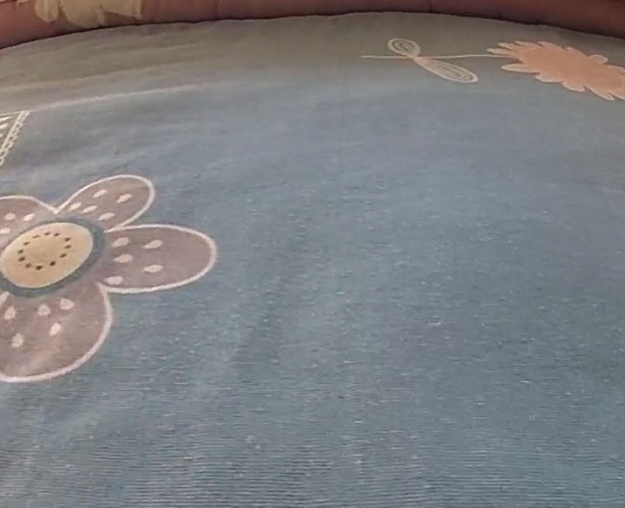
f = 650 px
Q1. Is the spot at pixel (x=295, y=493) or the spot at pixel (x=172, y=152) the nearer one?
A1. The closer one is the spot at pixel (x=295, y=493).

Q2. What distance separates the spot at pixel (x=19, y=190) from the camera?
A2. The depth is 38.2 centimeters.

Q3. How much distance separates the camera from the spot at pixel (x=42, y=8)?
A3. The camera is 68.9 centimeters from the spot at pixel (x=42, y=8).

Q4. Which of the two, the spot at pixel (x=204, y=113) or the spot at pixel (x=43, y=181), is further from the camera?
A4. The spot at pixel (x=204, y=113).

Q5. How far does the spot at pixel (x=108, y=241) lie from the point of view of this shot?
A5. Maybe 32.4 centimeters.

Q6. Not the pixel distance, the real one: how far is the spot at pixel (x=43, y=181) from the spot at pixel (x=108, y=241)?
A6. Around 9.9 centimeters, point to point.

